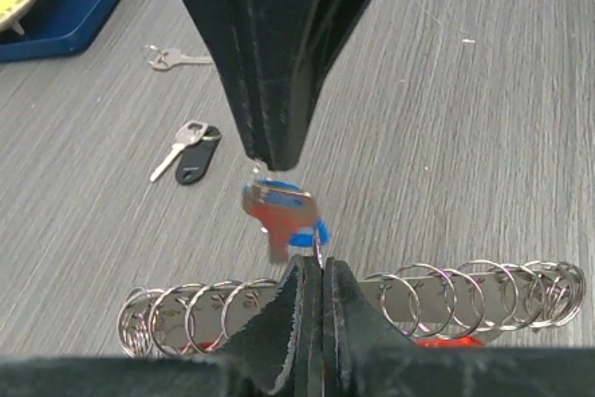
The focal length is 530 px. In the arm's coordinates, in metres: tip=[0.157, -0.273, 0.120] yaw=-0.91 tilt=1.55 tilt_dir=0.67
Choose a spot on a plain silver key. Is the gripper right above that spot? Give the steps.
Plain silver key: at (190, 134)
Where the gripper would land: (386, 392)
Error right in the image ≈ -0.119 m
Error up in the image ≈ 0.180 m
Image right, in the arm's axes = (cos(yaw), sin(yaw)) = (cos(-0.91), sin(-0.91)) = (0.614, -0.790)
Image up, in the arm's axes = (-sin(yaw), cos(yaw)) = (0.790, 0.614)
Move = error right × image right + error up × image up = -0.119 × (0.614, -0.790) + 0.180 × (0.790, 0.614) = (0.069, 0.205) m
Target = tip + move = (0.157, -0.273) + (0.069, 0.205) = (0.226, -0.068) m
Length of the move = √(0.069² + 0.205²) = 0.216 m
Lined up (within 0.02 m)? 0.216 ≥ 0.02, so no
